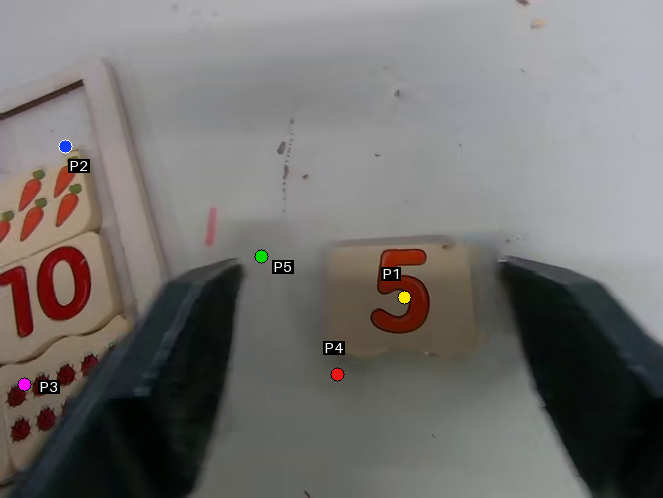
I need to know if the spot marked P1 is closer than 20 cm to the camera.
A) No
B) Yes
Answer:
B
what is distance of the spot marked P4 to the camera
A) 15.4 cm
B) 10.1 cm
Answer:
B
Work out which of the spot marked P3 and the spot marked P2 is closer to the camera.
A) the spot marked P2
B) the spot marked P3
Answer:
B
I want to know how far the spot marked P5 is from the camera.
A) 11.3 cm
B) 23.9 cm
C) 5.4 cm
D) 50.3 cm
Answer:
A
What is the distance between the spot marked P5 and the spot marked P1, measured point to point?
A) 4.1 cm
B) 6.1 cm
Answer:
A
